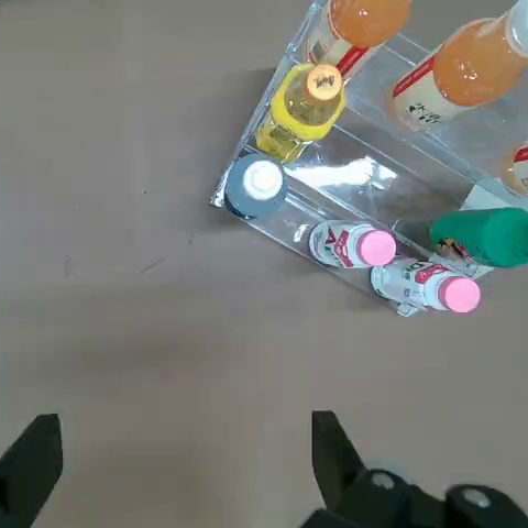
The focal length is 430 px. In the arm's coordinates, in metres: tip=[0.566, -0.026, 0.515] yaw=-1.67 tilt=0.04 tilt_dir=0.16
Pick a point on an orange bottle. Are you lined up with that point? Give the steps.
Orange bottle: pixel (484, 57)
Going straight down, the gripper lands at: (213, 277)
Gap right in the image ≈ 0.202 m
Gap up in the image ≈ 0.191 m
Image right, in the arm's axes = (cos(yaw), sin(yaw)) = (cos(-1.67), sin(-1.67)) = (-0.099, -0.995)
Image up, in the arm's axes = (-sin(yaw), cos(yaw)) = (0.995, -0.099)
Move = gap right × image right + gap up × image up = 0.202 × (-0.099, -0.995) + 0.191 × (0.995, -0.099) = (0.170, -0.220) m
Target = tip + move = (0.566, -0.026) + (0.170, -0.220) = (0.736, -0.246) m
Length of the move = √(0.170² + (-0.220)²) = 0.278 m
Lined up (within 0.02 m)? 0.278 ≥ 0.02, so no
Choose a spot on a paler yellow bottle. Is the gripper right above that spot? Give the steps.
Paler yellow bottle: pixel (308, 99)
Going straight down, the gripper lands at: (213, 277)
Gap right in the image ≈ 0.084 m
Gap up in the image ≈ 0.175 m
Image right, in the arm's axes = (cos(yaw), sin(yaw)) = (cos(-1.67), sin(-1.67)) = (-0.099, -0.995)
Image up, in the arm's axes = (-sin(yaw), cos(yaw)) = (0.995, -0.099)
Move = gap right × image right + gap up × image up = 0.084 × (-0.099, -0.995) + 0.175 × (0.995, -0.099) = (0.166, -0.101) m
Target = tip + move = (0.566, -0.026) + (0.166, -0.101) = (0.732, -0.127) m
Length of the move = √(0.166² + (-0.101)²) = 0.194 m
Lined up (within 0.02 m)? 0.194 ≥ 0.02, so no
